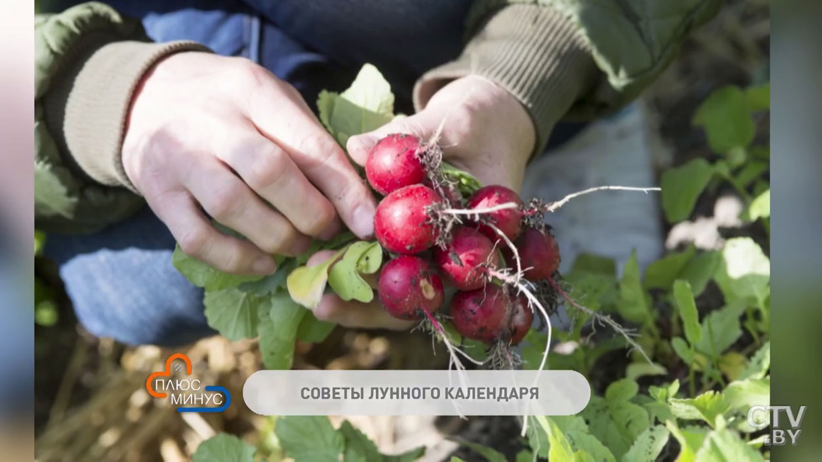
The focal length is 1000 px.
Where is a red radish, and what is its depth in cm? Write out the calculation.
Location: (406, 220)
Endpoints: (393, 251), (420, 185)
Size in the image = √((420 - 393)² + (251 - 185)²) = 71 px
Real size ≈ 3.8 cm
Depth = focal length × real size / size in the image = 1000 × 3.8 / 71 = 53.5 cm
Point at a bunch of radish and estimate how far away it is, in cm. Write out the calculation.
Location: (457, 246)
Endpoints: (370, 153), (529, 327)
Size in the image = √((529 - 370)² + (327 - 153)²) = 236 px
Real size ≈ 12.8 cm
Depth = focal length × real size / size in the image = 1000 × 12.8 / 236 = 54.2 cm
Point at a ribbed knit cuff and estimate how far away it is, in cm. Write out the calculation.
Location: (102, 101)
Endpoints: (75, 163), (128, 42)
Size in the image = √((128 - 75)² + (163 - 42)²) = 132 px
Real size ≈ 8.2 cm
Depth = focal length × real size / size in the image = 1000 × 8.2 / 132 = 62.1 cm
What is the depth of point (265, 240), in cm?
57.3
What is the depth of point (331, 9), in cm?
67.6
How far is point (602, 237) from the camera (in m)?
0.754
